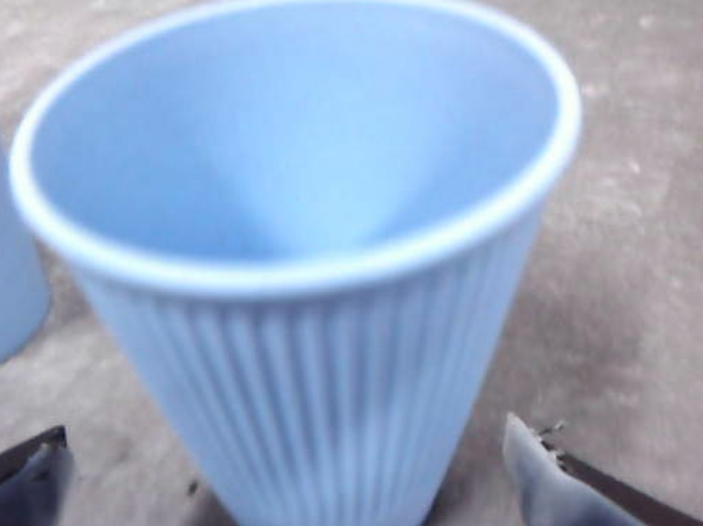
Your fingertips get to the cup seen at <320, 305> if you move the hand 3 millimetres right, 48 millimetres up and 47 millimetres back.
